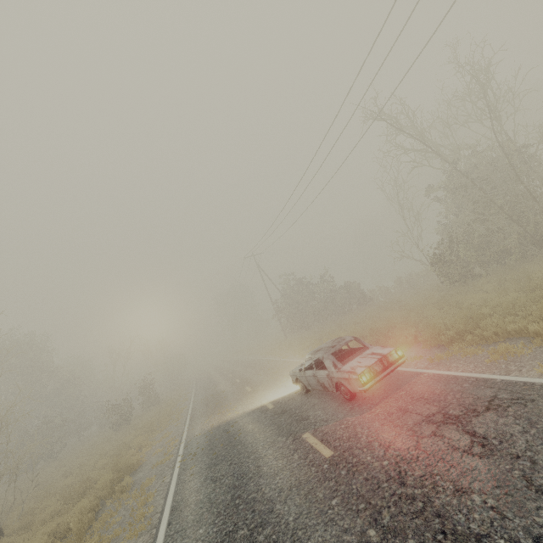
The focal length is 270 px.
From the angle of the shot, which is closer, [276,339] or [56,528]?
[56,528]

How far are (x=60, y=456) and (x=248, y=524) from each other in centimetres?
3138

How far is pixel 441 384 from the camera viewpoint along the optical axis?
6219 millimetres

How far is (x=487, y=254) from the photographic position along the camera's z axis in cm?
1482

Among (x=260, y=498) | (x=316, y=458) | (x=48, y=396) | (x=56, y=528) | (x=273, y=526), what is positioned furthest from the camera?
(x=48, y=396)

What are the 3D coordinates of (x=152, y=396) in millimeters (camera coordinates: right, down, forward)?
(-12561, 13187, 28609)

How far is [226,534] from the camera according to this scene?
15.3 ft

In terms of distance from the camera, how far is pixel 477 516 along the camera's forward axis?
118 inches

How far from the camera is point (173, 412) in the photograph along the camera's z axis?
20359 mm

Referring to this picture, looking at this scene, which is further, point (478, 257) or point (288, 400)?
point (478, 257)

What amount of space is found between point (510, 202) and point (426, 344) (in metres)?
10.9

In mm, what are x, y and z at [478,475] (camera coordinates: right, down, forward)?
(2645, 2613, 3477)

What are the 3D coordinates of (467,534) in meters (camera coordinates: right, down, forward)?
(2.07, 2.77, 2.86)

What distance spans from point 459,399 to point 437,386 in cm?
90

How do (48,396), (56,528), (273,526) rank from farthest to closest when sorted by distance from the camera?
(48,396) > (56,528) > (273,526)

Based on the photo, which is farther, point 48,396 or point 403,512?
point 48,396

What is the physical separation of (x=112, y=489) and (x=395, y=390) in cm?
1068

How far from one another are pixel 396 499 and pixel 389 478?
0.44 metres

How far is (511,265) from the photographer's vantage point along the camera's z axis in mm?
13961
